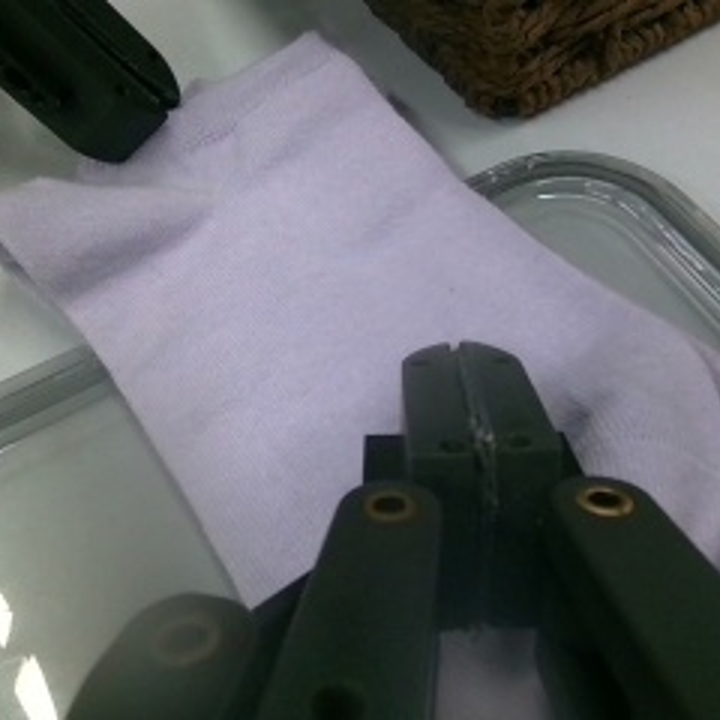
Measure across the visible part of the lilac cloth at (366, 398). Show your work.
Actual span ≈ 7.8 cm
Edge pixels: (231, 568), (508, 222)
Span in the image = √((508 - 231)² + (568 - 222)²) = 443 px
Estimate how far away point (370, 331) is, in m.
0.114
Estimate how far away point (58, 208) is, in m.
0.128
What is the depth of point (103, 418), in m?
0.133
